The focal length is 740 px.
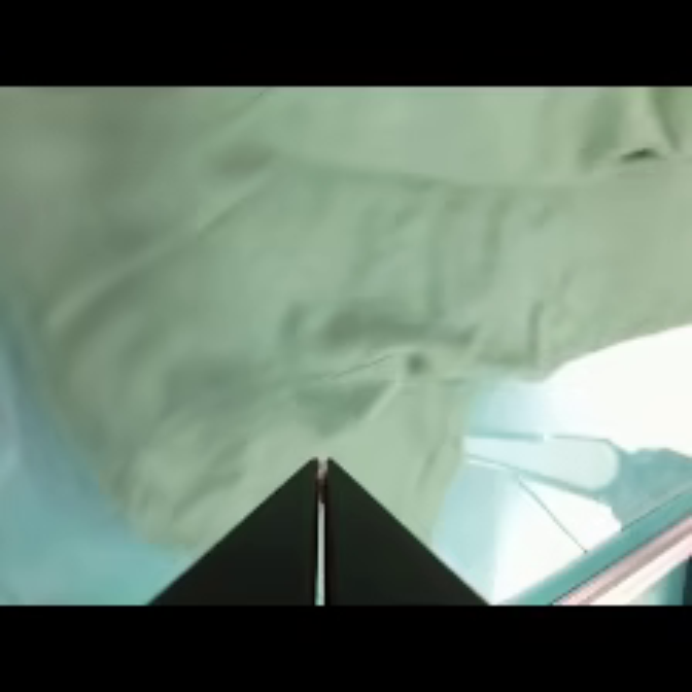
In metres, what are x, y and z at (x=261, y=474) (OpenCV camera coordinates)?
(-0.029, 0.055, 0.348)

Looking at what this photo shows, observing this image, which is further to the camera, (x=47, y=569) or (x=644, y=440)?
(x=644, y=440)

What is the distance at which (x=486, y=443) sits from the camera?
0.436m

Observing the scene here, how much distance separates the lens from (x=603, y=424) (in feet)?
1.650

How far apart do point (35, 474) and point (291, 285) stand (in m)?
0.133

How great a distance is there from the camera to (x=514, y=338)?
0.429 meters

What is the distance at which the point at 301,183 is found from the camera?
0.324 metres

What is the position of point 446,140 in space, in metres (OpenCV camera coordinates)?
(0.061, -0.107, 0.366)

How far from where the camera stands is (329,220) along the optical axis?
1.106 ft

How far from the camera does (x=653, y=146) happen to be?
462 mm

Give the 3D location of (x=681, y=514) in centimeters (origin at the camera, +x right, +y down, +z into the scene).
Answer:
(28.7, 12.5, 59.3)

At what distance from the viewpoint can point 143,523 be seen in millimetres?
318

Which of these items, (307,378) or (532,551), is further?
(532,551)

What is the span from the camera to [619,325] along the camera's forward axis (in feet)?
1.595

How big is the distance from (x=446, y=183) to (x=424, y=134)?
0.029 meters

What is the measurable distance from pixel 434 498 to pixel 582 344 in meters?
0.142

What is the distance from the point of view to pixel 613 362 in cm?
49.2

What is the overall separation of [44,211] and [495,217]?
0.234 m

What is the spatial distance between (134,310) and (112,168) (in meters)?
0.055

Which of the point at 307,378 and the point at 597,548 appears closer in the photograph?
the point at 307,378

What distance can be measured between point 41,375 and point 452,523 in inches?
10.11
